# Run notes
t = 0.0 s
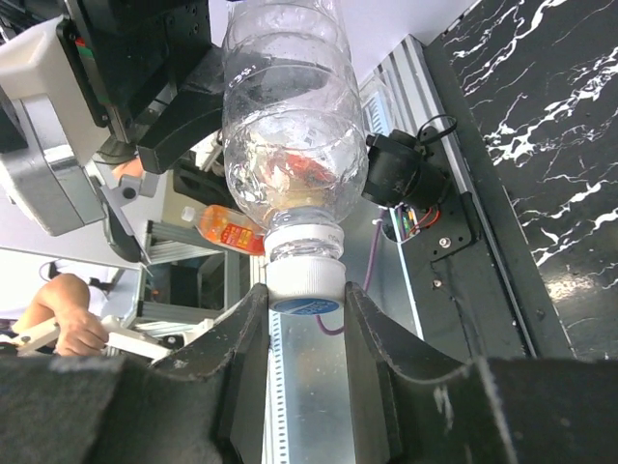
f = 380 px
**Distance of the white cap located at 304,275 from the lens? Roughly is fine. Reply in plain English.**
Its depth is about 13 cm.

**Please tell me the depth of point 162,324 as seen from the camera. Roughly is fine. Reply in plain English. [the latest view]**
211 cm.

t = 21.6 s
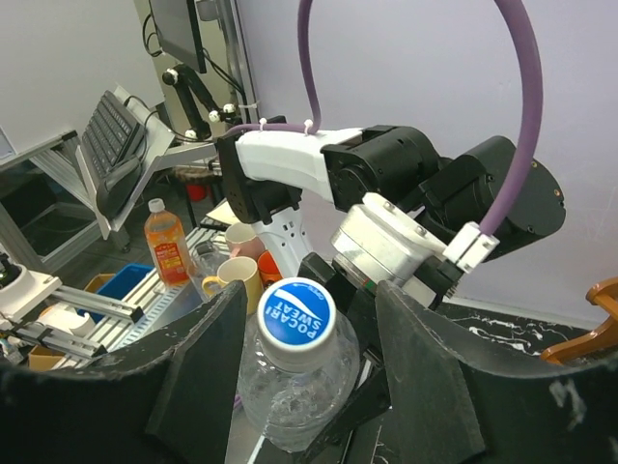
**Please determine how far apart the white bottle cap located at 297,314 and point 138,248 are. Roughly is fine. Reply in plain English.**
It comes to 245 cm.

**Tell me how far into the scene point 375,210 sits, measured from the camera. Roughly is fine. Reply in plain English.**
18 cm.

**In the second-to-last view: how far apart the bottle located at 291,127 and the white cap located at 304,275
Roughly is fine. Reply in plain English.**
Close to 6 cm.

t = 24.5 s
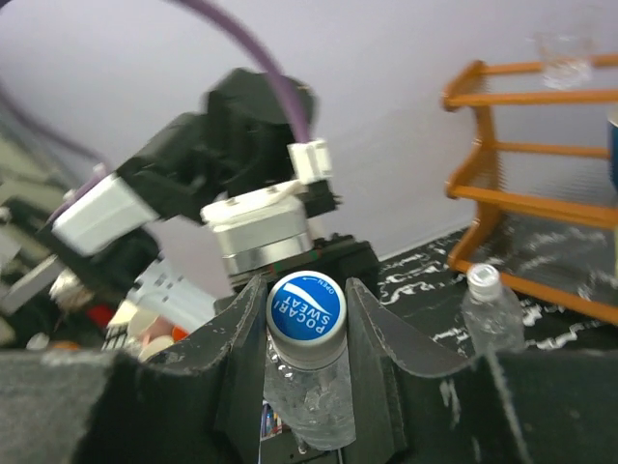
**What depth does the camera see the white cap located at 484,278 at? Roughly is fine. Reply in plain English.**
39 cm from the camera.

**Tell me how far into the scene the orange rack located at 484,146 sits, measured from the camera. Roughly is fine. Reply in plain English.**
Somewhere near 63 cm.

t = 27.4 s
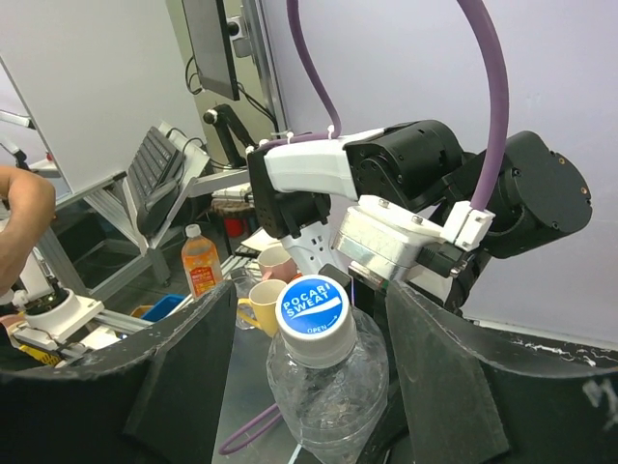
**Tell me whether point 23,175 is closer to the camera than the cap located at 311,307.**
No

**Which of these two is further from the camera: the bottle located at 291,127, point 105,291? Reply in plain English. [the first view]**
Point 105,291 is more distant.

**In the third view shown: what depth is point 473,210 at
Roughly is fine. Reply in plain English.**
I'd estimate 81 cm.

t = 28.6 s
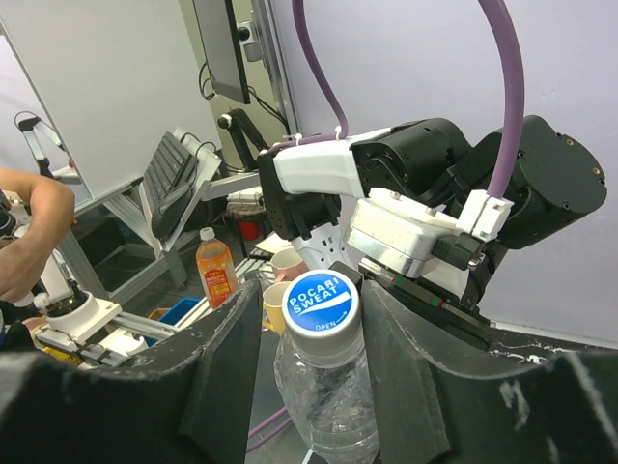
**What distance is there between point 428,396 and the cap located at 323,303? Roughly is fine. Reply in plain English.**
About 8 cm.

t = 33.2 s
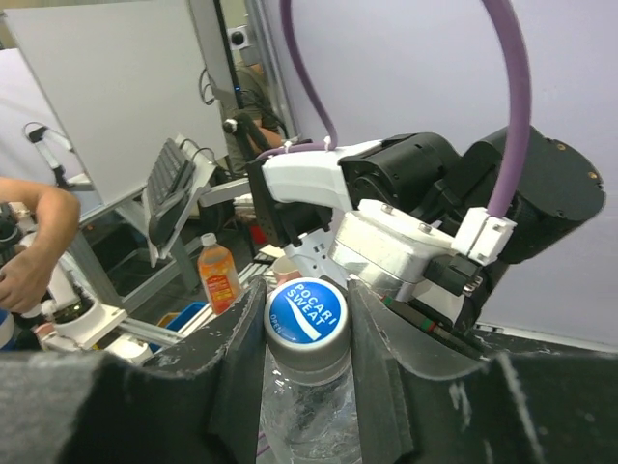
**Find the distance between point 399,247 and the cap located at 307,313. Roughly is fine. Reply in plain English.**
Just about 5 cm.

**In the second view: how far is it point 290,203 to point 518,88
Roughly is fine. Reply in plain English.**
Around 38 cm.

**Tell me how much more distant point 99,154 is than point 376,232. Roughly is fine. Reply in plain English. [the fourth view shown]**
191 cm more distance.

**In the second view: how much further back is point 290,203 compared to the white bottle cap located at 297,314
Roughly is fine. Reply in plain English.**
Roughly 38 cm.

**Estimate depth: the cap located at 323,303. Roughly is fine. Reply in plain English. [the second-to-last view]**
14 cm from the camera.

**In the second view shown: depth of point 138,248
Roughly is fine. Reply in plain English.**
That's 234 cm.

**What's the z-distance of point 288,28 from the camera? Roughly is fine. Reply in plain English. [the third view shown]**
58 cm.

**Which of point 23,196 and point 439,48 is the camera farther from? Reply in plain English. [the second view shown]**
Point 23,196, by depth.

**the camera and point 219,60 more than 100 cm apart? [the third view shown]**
No

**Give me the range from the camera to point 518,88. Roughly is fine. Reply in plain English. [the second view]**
The camera is 56 cm from point 518,88.

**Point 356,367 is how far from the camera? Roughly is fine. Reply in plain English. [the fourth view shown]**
Roughly 17 cm.

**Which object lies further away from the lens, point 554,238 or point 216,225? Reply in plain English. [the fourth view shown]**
Point 216,225 lies farther out.

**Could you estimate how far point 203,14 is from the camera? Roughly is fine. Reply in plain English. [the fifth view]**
The camera is 72 cm from point 203,14.

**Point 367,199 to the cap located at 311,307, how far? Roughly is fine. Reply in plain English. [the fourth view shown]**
approx 8 cm

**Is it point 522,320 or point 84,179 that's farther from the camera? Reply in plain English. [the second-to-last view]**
Point 84,179 sits farther back.

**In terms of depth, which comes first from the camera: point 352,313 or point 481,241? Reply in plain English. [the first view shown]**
Point 352,313 is nearer.

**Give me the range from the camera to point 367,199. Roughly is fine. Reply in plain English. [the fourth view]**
It's 20 cm away.

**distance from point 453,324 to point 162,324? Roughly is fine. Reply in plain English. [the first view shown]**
Around 197 cm.

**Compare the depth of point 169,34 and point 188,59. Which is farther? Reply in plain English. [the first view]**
Farther: point 188,59

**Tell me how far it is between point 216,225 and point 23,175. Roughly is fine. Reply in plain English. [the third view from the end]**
182 cm or so.

